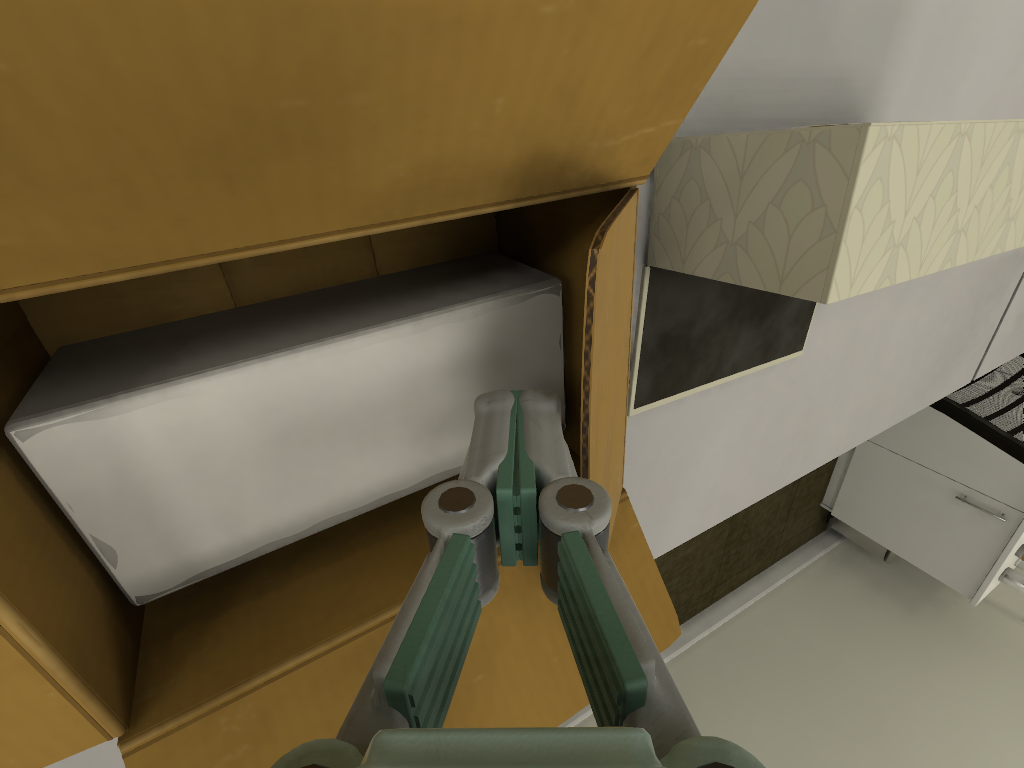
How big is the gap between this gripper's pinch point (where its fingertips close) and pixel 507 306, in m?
0.068

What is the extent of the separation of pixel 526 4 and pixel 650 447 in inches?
13.44

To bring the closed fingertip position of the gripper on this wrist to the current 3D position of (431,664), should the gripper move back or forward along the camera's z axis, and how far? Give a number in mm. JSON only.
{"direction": "back", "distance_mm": 60}

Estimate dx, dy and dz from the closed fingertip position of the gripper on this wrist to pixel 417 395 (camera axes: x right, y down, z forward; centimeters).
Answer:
(-3.7, -1.4, 4.4)

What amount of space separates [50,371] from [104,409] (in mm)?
39

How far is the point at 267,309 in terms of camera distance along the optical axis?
186 mm

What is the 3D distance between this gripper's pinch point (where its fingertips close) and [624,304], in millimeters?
58

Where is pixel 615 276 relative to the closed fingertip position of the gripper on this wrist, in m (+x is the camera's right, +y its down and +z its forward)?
(0.026, -0.047, -0.007)

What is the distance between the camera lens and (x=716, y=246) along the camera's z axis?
249 millimetres

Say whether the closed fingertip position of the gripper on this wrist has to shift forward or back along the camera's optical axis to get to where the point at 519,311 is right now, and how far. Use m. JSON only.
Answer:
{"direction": "forward", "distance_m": 0.052}

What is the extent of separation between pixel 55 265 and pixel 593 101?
0.360ft

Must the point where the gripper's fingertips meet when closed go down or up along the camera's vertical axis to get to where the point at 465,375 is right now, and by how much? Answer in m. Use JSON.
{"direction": "up", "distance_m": 0.022}

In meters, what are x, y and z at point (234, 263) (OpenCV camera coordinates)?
(-0.109, -0.047, 0.189)

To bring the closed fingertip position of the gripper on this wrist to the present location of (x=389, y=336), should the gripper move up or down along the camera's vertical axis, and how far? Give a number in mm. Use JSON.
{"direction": "up", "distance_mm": 35}

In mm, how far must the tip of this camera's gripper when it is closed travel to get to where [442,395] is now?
59

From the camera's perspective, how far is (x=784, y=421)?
0.479 meters

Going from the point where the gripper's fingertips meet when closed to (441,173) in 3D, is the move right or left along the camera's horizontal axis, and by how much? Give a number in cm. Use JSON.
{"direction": "left", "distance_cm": 1.7}

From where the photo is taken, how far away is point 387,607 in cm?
16.9

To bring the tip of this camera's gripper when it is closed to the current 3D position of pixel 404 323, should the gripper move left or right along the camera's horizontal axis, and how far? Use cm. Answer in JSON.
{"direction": "left", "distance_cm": 3.9}

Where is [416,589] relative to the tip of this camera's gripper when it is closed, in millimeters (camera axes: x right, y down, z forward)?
(-18, 16, -53)
